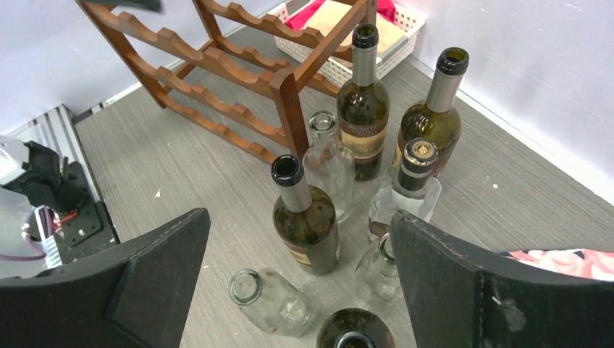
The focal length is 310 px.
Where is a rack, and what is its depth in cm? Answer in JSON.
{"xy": [280, 83], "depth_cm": 35.2}
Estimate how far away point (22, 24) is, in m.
0.641
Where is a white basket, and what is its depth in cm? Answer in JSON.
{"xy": [410, 21], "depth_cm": 66.5}
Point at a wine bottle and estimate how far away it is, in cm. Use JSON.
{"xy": [363, 99], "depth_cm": 40.9}
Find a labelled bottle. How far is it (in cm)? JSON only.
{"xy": [410, 188], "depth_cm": 31.2}
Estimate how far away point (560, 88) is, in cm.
49.3
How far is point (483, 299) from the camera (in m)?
0.073
